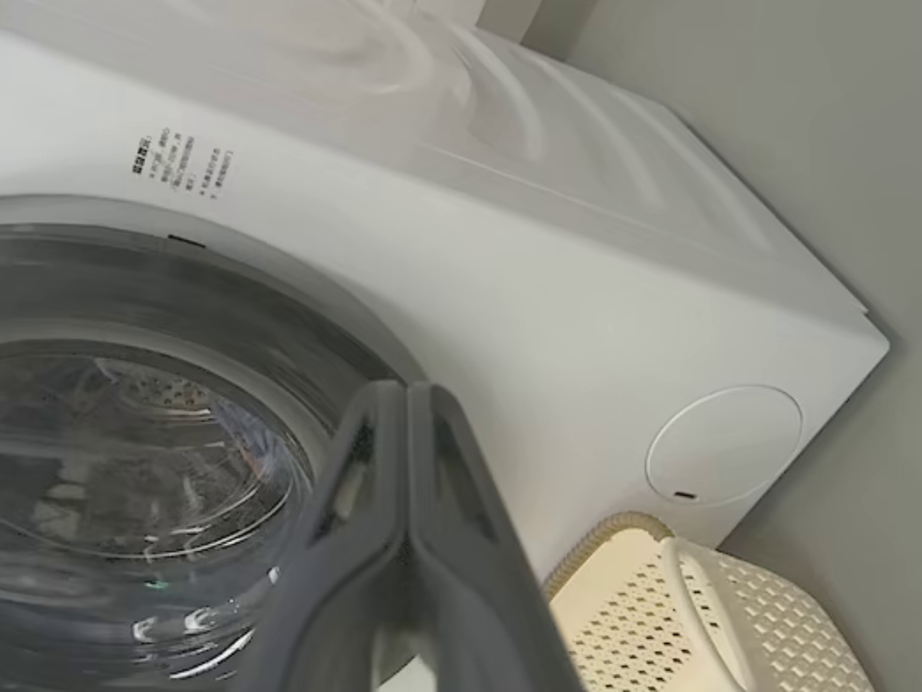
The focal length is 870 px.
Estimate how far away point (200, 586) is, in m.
0.642
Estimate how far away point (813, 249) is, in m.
0.653
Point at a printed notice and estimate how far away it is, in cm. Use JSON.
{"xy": [188, 165], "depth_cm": 42.7}
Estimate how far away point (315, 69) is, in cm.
50.4
